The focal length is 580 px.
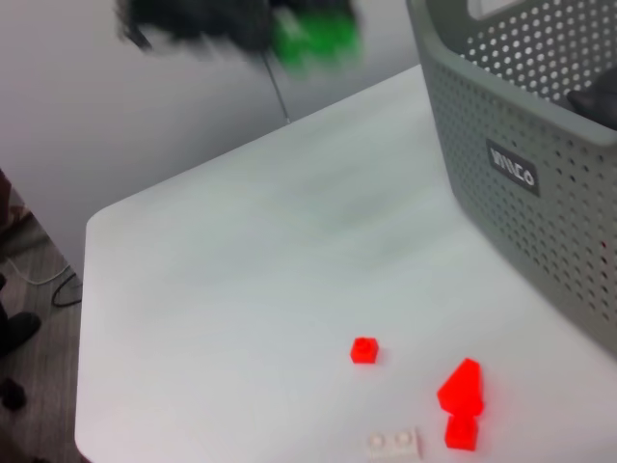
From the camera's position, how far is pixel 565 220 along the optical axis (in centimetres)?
31.6

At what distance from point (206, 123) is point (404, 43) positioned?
0.988 feet

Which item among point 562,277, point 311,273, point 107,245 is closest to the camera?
point 562,277

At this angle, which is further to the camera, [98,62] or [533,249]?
[98,62]

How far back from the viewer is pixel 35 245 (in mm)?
2467

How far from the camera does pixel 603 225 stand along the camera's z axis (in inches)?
11.21

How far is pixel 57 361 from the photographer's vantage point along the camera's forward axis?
5.899ft

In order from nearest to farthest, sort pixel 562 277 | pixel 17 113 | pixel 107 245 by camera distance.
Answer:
pixel 562 277
pixel 107 245
pixel 17 113

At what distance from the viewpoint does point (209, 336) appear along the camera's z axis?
48.2 cm

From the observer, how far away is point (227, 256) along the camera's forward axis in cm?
56.7

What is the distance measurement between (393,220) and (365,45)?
0.388 metres

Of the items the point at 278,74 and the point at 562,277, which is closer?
the point at 562,277

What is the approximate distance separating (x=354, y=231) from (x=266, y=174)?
0.186 meters

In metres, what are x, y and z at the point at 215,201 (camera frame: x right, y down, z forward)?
(-0.113, -0.038, 0.666)

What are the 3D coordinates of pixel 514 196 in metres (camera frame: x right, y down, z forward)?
(0.124, -0.024, 0.363)

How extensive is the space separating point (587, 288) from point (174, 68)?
2.041 ft

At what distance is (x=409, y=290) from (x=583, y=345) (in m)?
0.129

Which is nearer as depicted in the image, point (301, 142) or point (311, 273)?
point (311, 273)

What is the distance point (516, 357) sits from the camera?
367mm

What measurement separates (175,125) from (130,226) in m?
0.202

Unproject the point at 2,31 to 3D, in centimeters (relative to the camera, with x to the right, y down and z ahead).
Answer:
(-38.6, -25.2, 72.8)

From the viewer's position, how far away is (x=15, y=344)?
6.365ft

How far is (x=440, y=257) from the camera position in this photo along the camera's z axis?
464 millimetres
